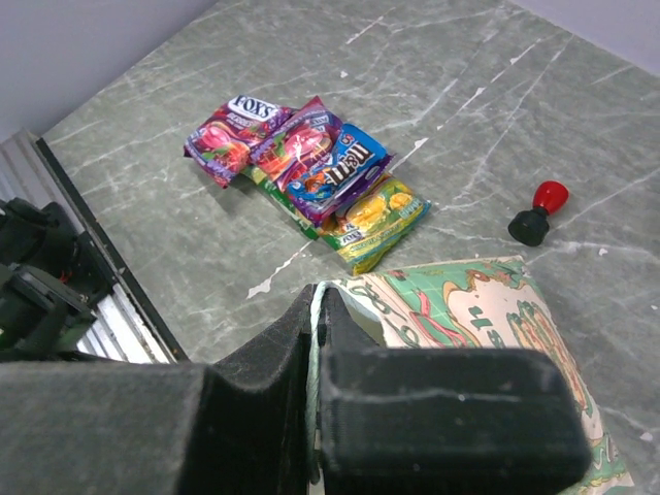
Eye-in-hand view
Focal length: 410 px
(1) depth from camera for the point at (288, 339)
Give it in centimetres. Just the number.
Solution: 9.5
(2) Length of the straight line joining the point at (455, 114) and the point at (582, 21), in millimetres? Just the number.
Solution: 228
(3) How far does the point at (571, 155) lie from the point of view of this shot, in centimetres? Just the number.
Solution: 51.7
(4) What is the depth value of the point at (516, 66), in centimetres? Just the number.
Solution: 58.4
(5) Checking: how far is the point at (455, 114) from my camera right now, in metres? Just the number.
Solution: 0.570
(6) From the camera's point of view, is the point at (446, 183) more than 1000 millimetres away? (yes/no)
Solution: no
